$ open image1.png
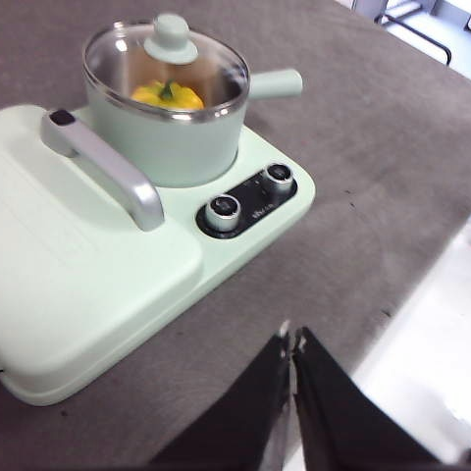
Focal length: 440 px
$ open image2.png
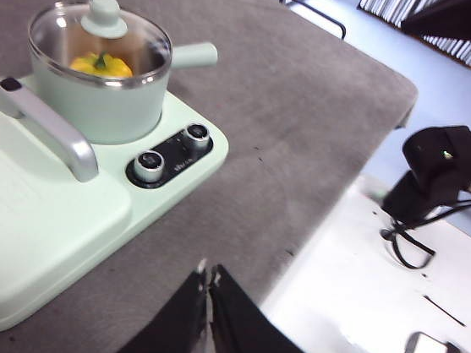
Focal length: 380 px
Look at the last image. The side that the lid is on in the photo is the left.
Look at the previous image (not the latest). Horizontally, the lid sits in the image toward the left.
